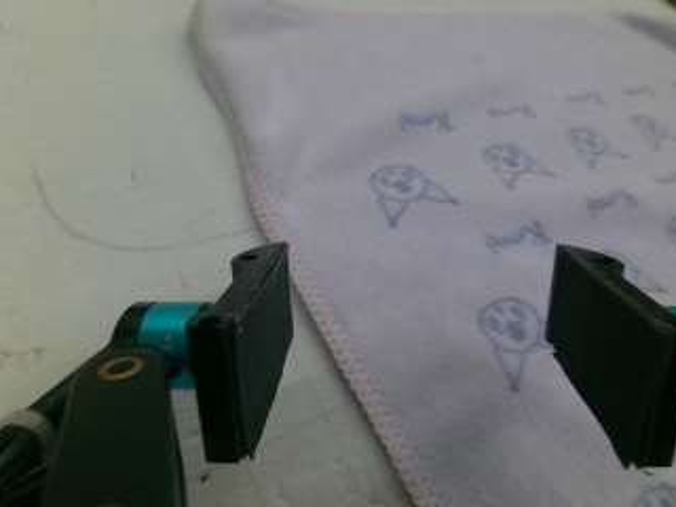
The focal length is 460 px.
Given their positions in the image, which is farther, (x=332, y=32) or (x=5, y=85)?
(x=332, y=32)

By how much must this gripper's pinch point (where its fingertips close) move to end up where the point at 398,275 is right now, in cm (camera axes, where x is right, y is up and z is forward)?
(-0.1, 0.1, 2.5)

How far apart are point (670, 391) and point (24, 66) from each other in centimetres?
19.4

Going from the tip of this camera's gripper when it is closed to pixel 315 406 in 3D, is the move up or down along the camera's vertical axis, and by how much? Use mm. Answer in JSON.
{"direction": "down", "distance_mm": 29}

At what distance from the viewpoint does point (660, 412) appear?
0.205 feet

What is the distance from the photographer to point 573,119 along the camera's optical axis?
219 millimetres

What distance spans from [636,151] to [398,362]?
0.596 ft

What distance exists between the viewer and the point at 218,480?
0.315 feet

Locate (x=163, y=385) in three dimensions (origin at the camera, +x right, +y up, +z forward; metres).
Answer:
(-0.023, -0.017, 0.062)

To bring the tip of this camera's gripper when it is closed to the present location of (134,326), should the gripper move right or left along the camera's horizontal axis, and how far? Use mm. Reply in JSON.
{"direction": "left", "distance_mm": 51}

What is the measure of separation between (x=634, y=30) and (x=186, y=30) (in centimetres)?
32.2

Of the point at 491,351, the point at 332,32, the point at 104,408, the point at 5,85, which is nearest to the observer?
the point at 104,408

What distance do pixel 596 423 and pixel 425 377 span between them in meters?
0.05

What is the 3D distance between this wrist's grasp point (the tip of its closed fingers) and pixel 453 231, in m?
0.05

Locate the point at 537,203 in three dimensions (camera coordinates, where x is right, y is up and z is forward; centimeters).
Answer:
(7.8, 1.9, 17.3)

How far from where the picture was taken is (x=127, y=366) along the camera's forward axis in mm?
66

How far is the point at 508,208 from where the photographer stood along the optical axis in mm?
167

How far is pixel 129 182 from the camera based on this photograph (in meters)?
0.14

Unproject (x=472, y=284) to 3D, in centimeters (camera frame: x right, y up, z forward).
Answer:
(4.3, -1.0, 14.2)

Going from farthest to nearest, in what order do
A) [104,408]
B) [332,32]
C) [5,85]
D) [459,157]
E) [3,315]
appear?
[332,32] → [459,157] → [5,85] → [3,315] → [104,408]

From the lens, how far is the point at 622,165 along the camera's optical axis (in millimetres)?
203

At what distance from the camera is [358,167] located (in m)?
0.16

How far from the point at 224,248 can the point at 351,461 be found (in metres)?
0.07

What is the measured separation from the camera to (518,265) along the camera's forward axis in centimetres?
15.1

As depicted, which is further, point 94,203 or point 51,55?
point 51,55
